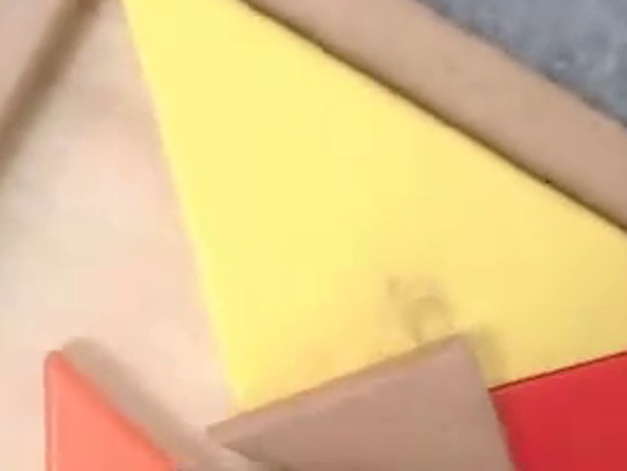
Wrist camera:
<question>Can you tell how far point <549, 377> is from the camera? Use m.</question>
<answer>0.145 meters</answer>
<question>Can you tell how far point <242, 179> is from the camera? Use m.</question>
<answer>0.142 meters</answer>
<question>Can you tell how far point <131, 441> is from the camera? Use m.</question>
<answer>0.143 meters</answer>
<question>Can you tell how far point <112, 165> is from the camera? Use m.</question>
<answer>0.145 meters</answer>
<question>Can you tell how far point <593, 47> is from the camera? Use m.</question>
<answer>0.154 meters</answer>
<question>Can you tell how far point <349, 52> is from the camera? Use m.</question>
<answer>0.144 meters</answer>
